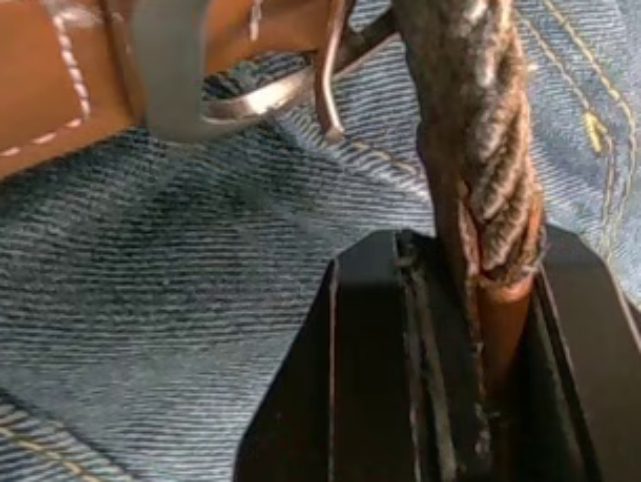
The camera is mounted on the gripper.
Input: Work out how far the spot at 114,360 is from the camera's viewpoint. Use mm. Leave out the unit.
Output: 105
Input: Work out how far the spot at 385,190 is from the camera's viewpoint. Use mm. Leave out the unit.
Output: 124
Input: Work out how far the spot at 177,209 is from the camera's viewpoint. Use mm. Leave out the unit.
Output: 106
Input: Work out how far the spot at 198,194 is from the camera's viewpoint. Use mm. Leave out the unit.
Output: 107
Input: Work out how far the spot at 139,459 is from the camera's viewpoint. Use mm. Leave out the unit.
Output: 112
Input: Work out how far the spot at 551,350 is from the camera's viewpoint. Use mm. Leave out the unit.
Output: 66
